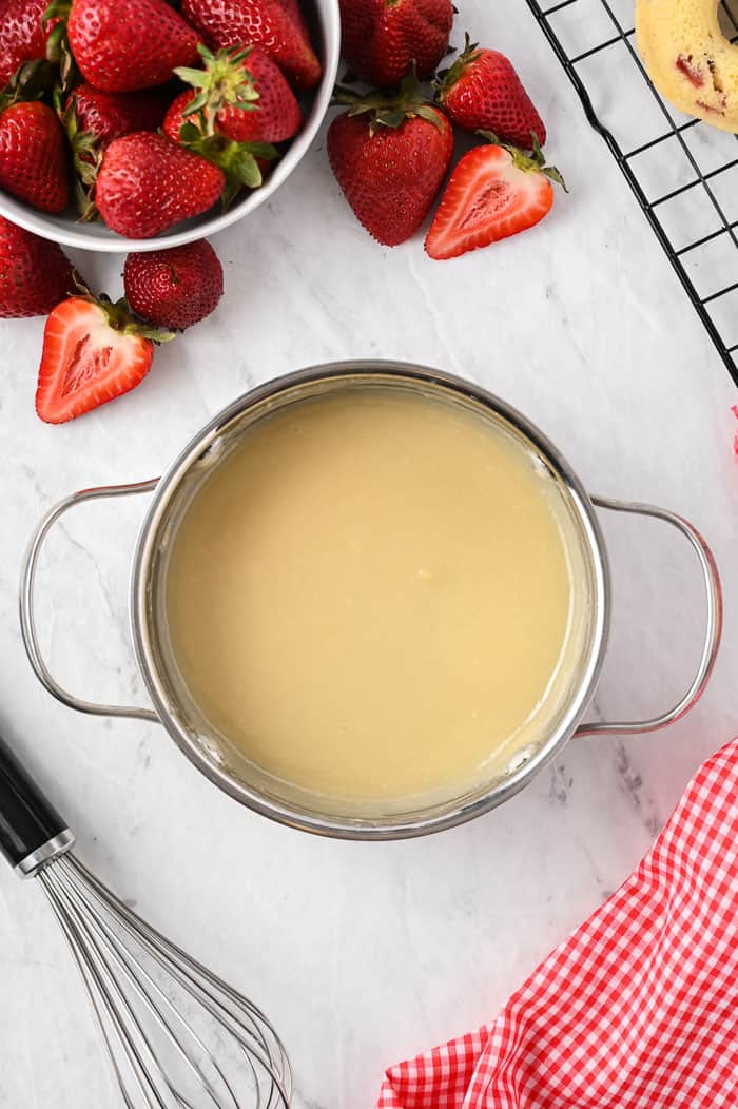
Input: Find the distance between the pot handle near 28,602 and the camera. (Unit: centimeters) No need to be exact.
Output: approx. 58cm
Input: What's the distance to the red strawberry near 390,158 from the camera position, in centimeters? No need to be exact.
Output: approx. 58cm
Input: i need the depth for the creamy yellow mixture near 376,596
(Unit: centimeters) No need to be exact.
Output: approx. 58cm
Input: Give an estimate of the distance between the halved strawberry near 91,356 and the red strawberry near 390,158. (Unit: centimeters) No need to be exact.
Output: approx. 12cm
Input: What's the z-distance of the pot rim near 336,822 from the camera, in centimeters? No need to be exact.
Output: approx. 58cm
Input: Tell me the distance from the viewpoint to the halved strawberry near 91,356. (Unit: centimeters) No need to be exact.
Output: approx. 60cm
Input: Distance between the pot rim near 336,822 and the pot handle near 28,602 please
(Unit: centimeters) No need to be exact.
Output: approx. 12cm
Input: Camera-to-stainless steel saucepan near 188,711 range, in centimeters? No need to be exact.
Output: approx. 58cm
